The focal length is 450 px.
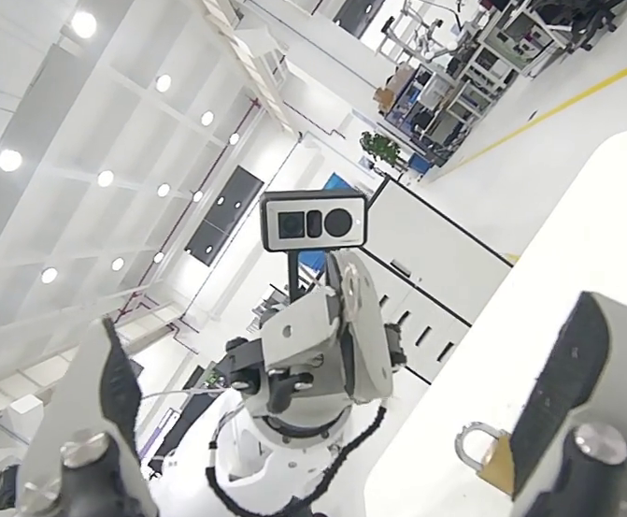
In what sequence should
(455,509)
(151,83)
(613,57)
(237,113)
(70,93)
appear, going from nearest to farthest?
(455,509) < (613,57) < (70,93) < (151,83) < (237,113)

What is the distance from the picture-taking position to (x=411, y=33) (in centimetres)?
591.6

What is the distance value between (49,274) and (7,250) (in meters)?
0.73

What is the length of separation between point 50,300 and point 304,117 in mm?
3878

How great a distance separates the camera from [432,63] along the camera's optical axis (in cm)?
546.2

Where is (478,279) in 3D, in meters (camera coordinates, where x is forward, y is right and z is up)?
(2.254, 0.856, -0.092)

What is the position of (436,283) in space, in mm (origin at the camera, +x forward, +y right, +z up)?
(2270, 649, -116)

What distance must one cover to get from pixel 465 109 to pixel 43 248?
5078mm

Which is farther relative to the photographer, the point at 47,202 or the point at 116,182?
the point at 116,182

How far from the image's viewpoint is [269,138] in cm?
614.3

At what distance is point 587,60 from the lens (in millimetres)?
3641

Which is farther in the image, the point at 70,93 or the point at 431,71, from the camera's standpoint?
the point at 431,71

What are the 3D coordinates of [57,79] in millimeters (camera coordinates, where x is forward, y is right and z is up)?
(3726, -2084, 1487)

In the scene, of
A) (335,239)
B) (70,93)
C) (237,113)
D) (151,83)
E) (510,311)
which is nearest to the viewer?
(335,239)

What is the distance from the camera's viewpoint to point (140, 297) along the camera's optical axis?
6351 mm

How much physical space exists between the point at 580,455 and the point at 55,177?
486.6 centimetres

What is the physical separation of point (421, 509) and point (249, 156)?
19.787ft

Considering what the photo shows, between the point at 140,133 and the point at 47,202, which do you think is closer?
the point at 47,202

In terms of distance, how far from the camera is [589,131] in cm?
270.7

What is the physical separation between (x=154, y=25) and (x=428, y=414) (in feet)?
15.60

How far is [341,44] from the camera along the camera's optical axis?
5.06m

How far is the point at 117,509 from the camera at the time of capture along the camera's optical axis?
6.9cm

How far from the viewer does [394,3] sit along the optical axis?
6.01 metres
